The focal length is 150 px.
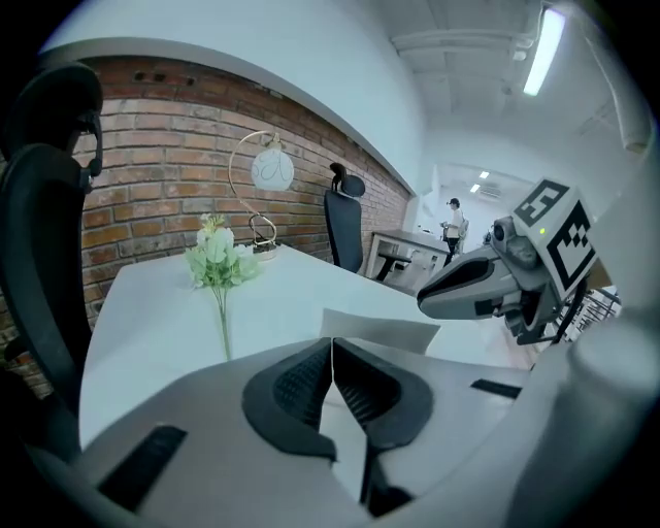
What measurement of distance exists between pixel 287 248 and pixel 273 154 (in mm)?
349

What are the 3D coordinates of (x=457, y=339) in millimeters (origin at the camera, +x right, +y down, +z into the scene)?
(239, 146, 230)

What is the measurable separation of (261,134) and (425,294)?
31.45 inches

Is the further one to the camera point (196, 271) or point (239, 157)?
point (239, 157)

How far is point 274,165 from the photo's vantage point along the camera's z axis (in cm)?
37.9

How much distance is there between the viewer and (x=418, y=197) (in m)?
2.422

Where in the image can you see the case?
[378, 331]

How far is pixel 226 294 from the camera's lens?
0.276 metres

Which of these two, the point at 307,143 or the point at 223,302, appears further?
the point at 307,143

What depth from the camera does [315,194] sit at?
87.3cm

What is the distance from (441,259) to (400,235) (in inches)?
23.23

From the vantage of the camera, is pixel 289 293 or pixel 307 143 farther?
pixel 307 143

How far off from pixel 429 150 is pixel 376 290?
3079 mm

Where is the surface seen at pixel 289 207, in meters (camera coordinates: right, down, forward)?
(-0.219, -0.288, 0.767)

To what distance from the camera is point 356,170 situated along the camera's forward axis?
1106 mm

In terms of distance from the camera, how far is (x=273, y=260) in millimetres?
478

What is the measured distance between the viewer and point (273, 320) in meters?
0.239

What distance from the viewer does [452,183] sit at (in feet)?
12.065
